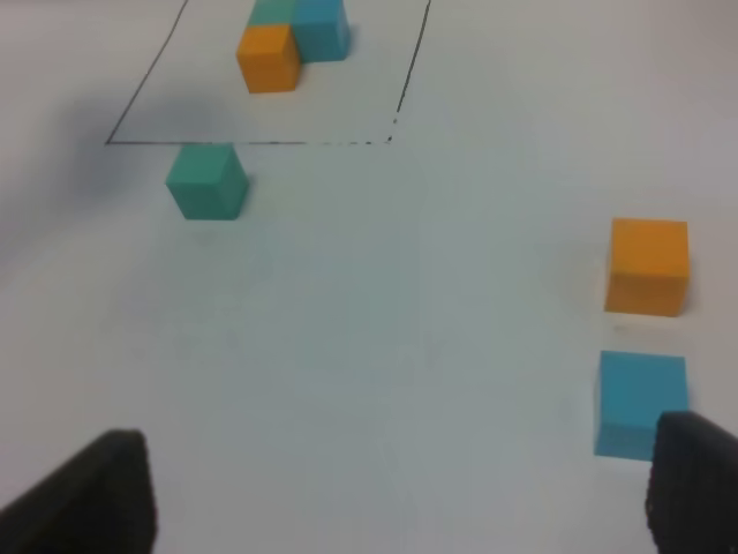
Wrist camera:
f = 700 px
- Which way, and how far, should the hand shift sideways to be centered on the teal block located at [205, 181]? (Unit: centimeters)
= left 10.0
- How far should you strafe to line up with the blue block located at [641, 386]? (Unit: centimeters)
= right 13.1
- Which direction and how far sideways to align the fingertips with the orange block located at [649, 248]? (Unit: centimeters)
= right 15.2
- how far forward along the tool axis is the orange block located at [649, 248] relative to the finger tips
(Unit: centimeters) Digits only.
= 24.8
- remaining end effector advance to the blue block located at [641, 386]? (Unit: centimeters) Digits only.
= 18.6
- how far forward must the claw go to be level with the teal block located at [205, 181]
(Unit: centimeters) Digits only.
= 35.3
